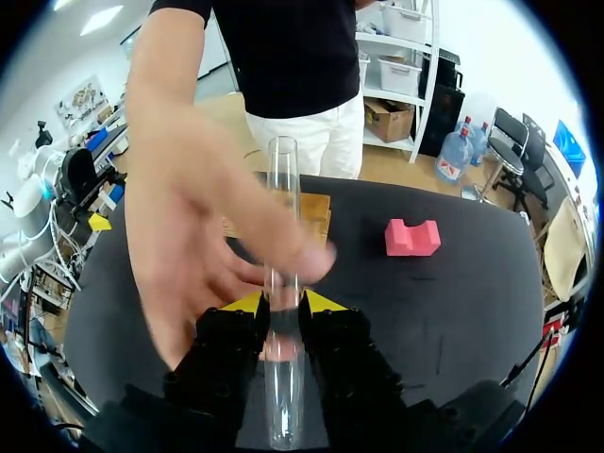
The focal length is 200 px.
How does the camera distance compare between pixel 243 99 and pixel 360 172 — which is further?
pixel 243 99

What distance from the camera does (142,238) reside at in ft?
0.271

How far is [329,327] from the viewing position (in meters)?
0.073

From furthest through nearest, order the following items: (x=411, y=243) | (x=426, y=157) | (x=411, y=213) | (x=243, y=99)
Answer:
1. (x=243, y=99)
2. (x=426, y=157)
3. (x=411, y=213)
4. (x=411, y=243)

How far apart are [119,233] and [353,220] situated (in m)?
0.532

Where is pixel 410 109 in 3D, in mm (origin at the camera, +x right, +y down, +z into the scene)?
(916, -849, 1148)

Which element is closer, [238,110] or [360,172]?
[360,172]

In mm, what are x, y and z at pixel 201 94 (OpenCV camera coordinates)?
(-1798, -2544, 3182)

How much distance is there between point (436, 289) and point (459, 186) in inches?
64.30

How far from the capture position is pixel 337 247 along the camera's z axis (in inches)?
11.41

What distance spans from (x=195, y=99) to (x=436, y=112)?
4.012 meters

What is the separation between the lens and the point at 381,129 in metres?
1.290

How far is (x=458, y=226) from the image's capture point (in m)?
0.273

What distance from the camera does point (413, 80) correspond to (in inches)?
34.56

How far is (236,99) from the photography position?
266.1 cm

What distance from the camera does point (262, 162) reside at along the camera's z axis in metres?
1.652

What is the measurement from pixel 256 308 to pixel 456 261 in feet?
1.081

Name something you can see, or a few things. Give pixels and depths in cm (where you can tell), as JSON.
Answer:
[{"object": "tube", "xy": [284, 174]}, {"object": "rack", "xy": [318, 210], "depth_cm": 22.6}]
